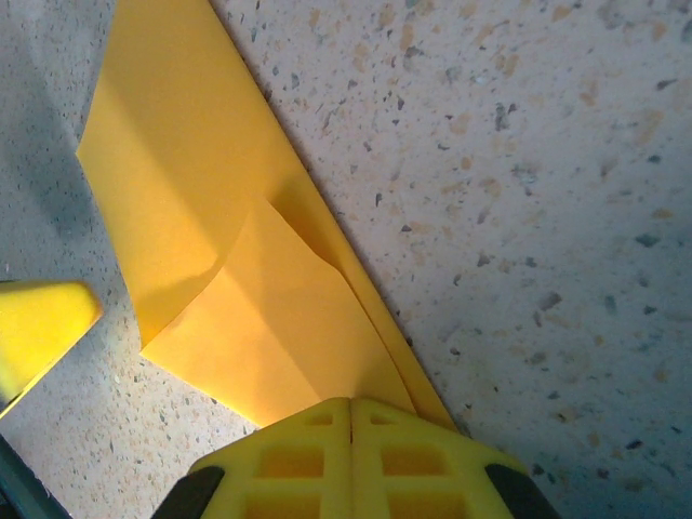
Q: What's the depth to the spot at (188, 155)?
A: 5.0 inches
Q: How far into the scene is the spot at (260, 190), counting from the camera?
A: 4.2 inches
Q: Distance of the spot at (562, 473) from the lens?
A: 2.7 inches
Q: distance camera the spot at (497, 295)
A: 2.9 inches
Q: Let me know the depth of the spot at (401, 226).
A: 3.3 inches
